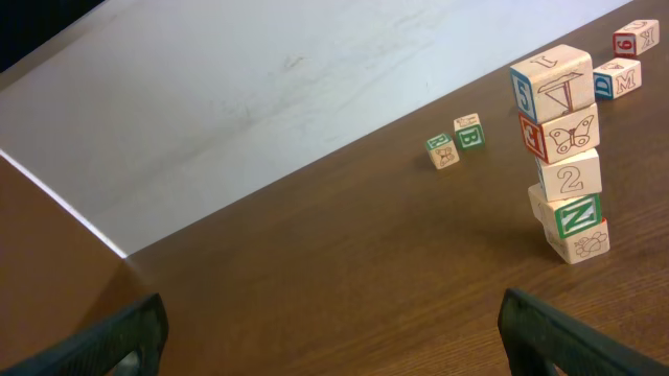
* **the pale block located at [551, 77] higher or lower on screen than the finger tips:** higher
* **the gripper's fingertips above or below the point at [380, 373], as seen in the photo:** above
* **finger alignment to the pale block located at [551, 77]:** right 11.8cm, up 4.6cm
